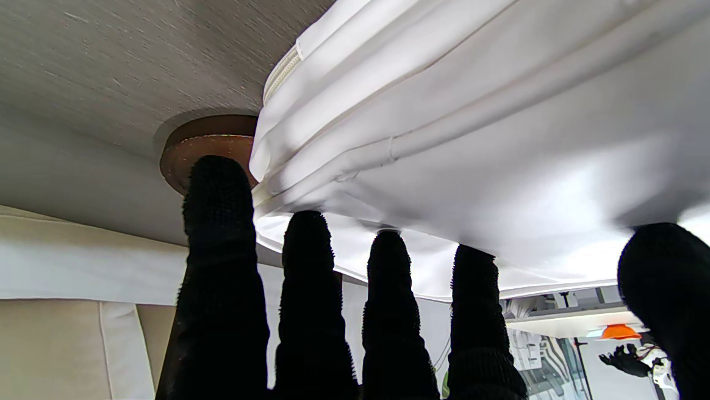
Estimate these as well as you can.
> How far is the point at (54, 276) to the point at (304, 21) in inches? Round it. Say it as you would aloud.
Fifteen inches.
> quick q: the point at (304, 21) under 9 inches from the cam?
Yes.
> Can you tell how far the point at (121, 312) is from the camera in inches? Round it. Say it as you would aloud.
Fifteen inches.
> For this image, determine the depth of the point at (54, 276). Measure in inches. Round it. Say it as you would aloud.
Fourteen inches.
> How much is the distance from the point at (38, 158) to the point at (129, 17) in inches? Round it. Say it as you would aloud.
Six inches.
> Which sits closer to the camera, the point at (271, 39) or the point at (133, 286), in this frame?
The point at (271, 39).
> Report the depth value at the point at (129, 17). Measure in inches. Round it. Say it as you would aloud.
Six inches.
